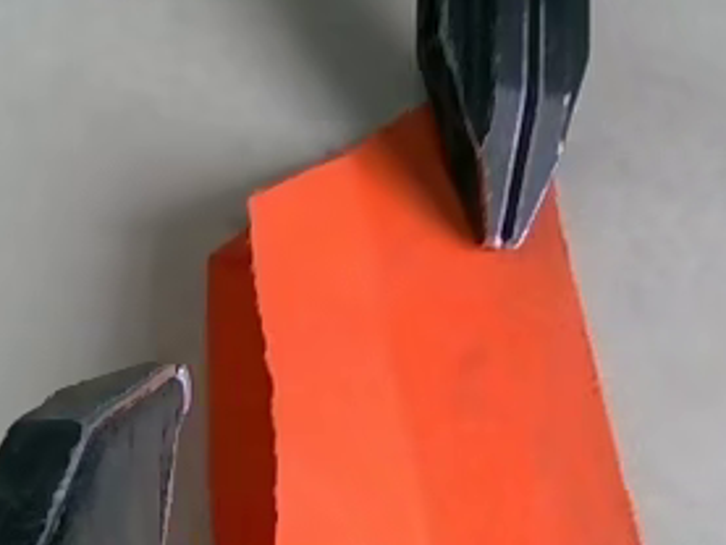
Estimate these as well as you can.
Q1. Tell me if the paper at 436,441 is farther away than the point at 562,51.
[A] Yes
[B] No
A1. [B]

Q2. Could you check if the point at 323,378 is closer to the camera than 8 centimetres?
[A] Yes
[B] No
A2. [B]

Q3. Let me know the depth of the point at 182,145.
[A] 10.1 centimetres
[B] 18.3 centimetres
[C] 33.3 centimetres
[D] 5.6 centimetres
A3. [B]

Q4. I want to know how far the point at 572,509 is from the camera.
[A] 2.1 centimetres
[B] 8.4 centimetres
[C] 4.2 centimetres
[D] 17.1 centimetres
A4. [D]

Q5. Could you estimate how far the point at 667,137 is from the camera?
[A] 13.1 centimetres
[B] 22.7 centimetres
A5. [B]

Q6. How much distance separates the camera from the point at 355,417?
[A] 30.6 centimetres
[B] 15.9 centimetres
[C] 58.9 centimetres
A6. [B]

